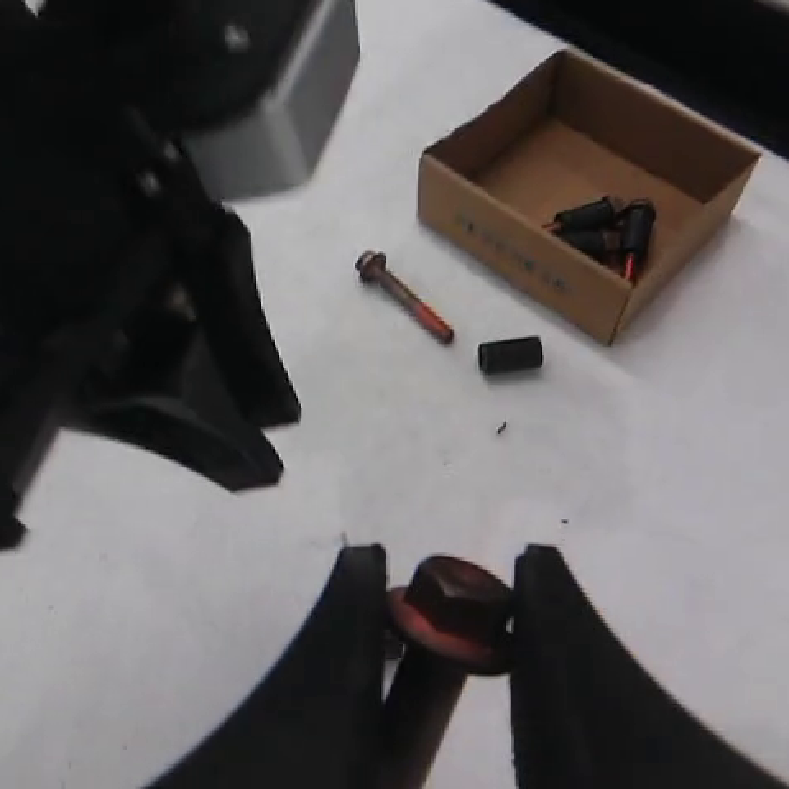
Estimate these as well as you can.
Input: With only the camera's flash lighting them and equally reflective surfaces, which should I tell someone will look dimmer, the rusty bolt @ (x=451, y=613) or the loose bolt @ (x=405, y=296)?
Output: the loose bolt
Input: Scanning upward from the bottom edge of the image, which of the rusty bolt @ (x=451, y=613) or the loose bolt @ (x=405, y=296) do you hit first?
Output: the rusty bolt
Input: Is the sign of range_to(the loose bolt @ (x=405, y=296)) minus range_to(the rusty bolt @ (x=451, y=613)) positive or negative?
Output: positive
